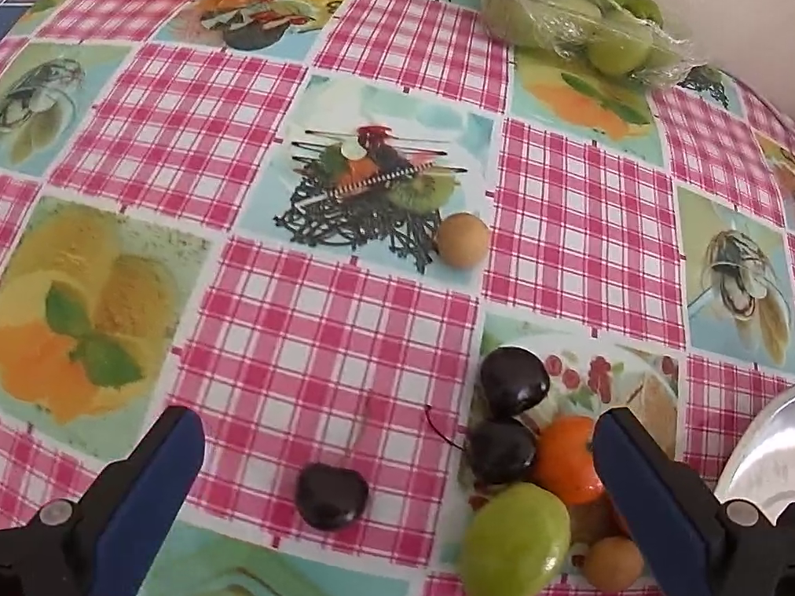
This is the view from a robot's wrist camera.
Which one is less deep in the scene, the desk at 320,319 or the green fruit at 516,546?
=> the green fruit
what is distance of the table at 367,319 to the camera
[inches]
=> Estimated at 8.5 inches.
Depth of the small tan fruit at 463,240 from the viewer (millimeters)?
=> 219 millimeters.
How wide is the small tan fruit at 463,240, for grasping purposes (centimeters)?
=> Something like 2.5 centimeters.
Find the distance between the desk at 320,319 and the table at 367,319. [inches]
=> roughly 0.8 inches
